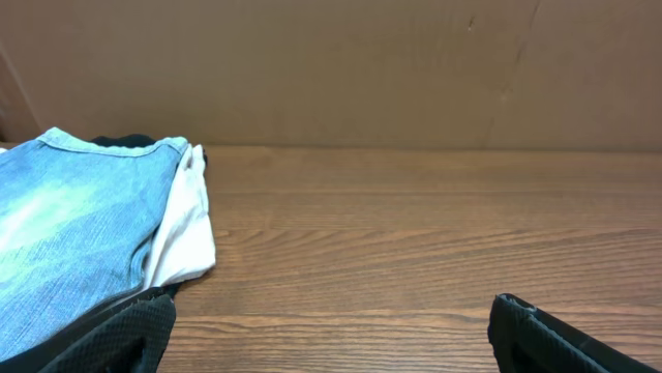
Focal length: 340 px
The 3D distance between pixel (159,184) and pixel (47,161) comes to 0.181 m.
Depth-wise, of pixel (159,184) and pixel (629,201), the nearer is pixel (159,184).
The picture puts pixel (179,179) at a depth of 0.399 m.
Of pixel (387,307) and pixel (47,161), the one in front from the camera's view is pixel (387,307).
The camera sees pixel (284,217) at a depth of 0.428 m.
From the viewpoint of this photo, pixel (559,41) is 0.540 m away.
